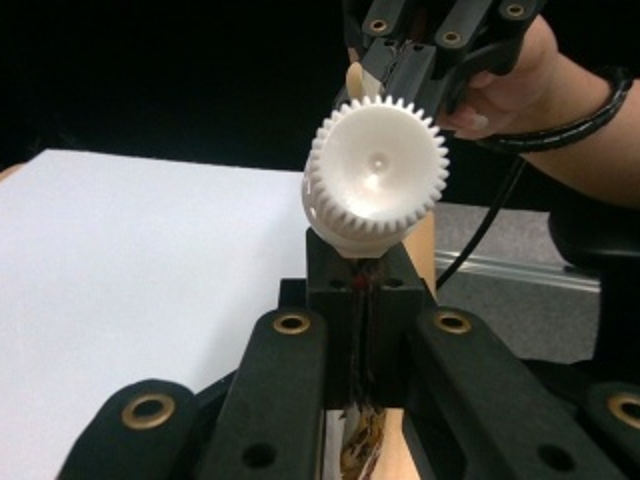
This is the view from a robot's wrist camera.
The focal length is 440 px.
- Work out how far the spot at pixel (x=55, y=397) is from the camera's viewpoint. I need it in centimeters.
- Approximately 30cm
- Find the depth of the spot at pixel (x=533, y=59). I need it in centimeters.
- Approximately 20cm
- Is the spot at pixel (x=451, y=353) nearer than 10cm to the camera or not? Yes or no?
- Yes
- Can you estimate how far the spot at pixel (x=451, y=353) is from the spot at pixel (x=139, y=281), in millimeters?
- Approximately 386mm
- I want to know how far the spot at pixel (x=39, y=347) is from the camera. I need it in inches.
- Approximately 13in
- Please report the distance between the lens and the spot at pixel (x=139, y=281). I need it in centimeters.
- Approximately 40cm
